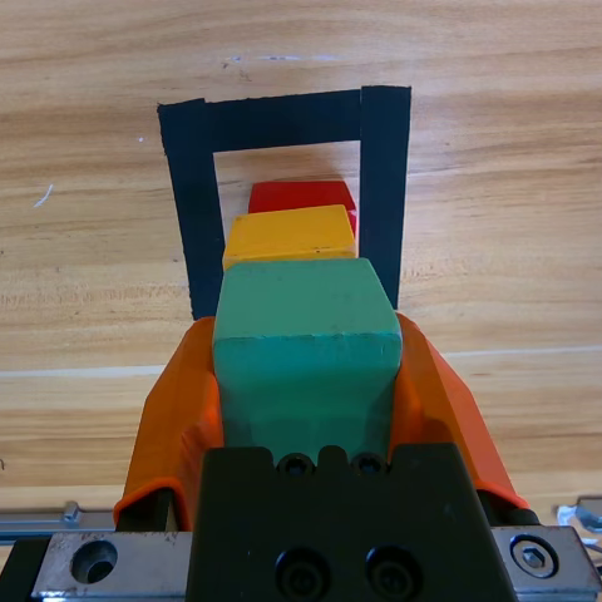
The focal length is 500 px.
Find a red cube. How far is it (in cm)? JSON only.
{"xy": [301, 195], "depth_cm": 20.6}
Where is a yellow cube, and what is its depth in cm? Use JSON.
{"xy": [289, 235], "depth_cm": 15.5}
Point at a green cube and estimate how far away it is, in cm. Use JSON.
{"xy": [304, 345], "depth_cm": 11.1}
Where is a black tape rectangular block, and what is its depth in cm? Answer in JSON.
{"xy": [385, 163], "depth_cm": 21.0}
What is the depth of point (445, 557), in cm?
6.4
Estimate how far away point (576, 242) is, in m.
0.224
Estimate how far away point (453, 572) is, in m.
0.062
